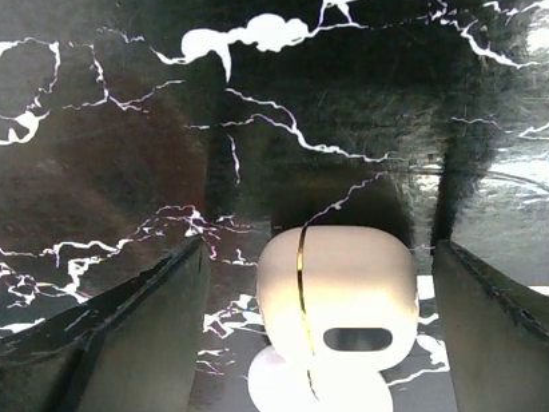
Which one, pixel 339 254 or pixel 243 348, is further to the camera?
pixel 243 348

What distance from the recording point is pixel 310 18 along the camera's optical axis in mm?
106

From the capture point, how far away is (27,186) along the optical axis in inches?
6.22

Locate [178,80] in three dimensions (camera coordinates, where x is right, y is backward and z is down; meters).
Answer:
(-0.022, -0.123, -0.029)

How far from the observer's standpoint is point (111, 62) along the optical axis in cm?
12.3

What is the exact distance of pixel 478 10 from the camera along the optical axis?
9.8 cm

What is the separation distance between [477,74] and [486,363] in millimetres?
59

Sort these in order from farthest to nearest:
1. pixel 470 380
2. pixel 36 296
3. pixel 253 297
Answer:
pixel 36 296 > pixel 253 297 > pixel 470 380

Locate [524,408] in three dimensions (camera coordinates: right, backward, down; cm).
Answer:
(3.8, -7.8, 3.1)

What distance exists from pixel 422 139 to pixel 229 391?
0.502 ft

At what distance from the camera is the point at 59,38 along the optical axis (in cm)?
12.1

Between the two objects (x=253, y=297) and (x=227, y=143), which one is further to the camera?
(x=253, y=297)

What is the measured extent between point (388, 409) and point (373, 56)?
133 millimetres

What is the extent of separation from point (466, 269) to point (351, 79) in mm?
49

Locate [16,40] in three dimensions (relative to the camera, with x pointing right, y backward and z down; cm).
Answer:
(-5.9, -12.3, -3.8)

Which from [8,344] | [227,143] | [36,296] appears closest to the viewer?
[8,344]

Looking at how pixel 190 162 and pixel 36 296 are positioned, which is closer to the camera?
pixel 190 162

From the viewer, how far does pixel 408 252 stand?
0.140 meters

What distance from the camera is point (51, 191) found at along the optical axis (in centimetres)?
15.8

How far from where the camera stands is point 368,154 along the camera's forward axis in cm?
12.8

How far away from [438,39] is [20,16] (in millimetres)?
91

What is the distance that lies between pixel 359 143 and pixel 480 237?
0.046 meters

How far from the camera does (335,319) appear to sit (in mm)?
137
